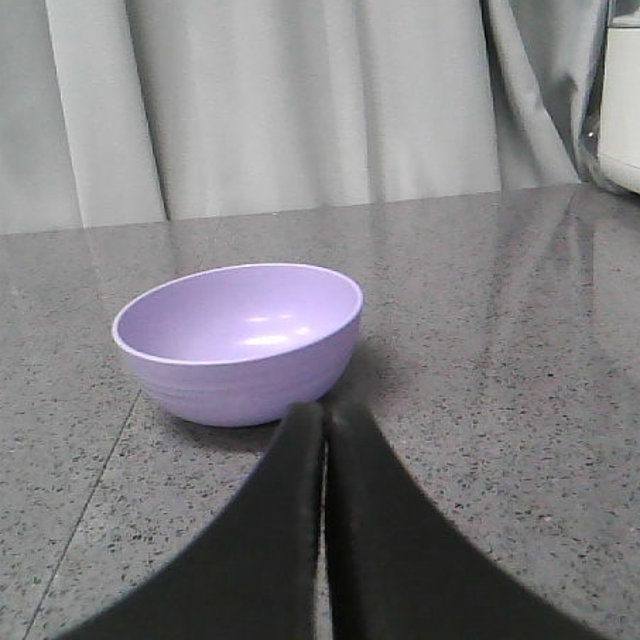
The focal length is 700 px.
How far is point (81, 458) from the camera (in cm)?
36.0
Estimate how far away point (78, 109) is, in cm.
74.9
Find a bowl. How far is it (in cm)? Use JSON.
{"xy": [230, 344], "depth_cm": 42.8}
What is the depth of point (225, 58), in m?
0.76
